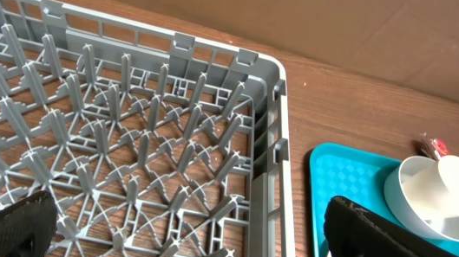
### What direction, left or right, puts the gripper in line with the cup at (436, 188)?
right

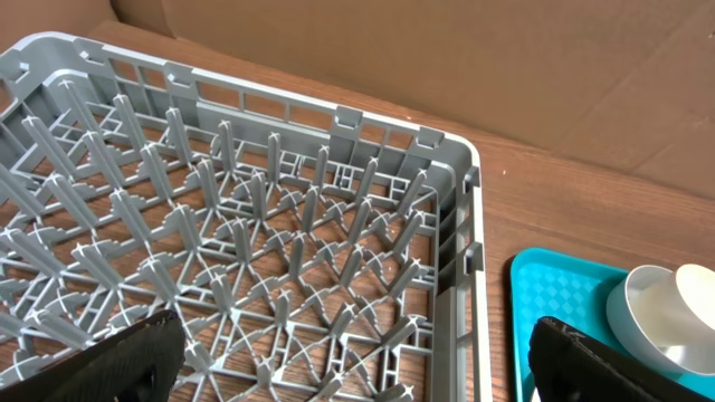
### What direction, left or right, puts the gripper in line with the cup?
right

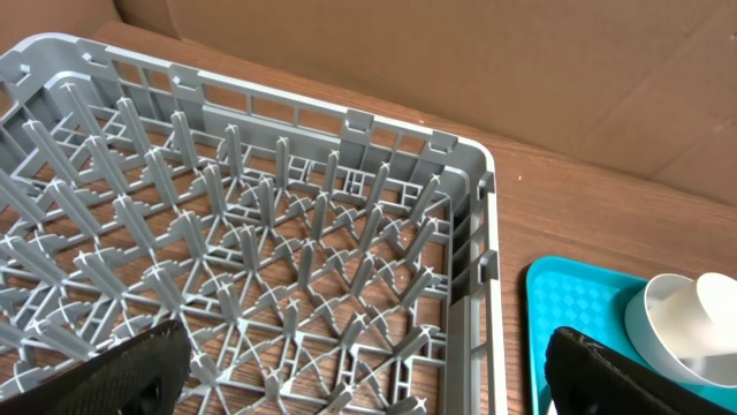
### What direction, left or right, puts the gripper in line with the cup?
right

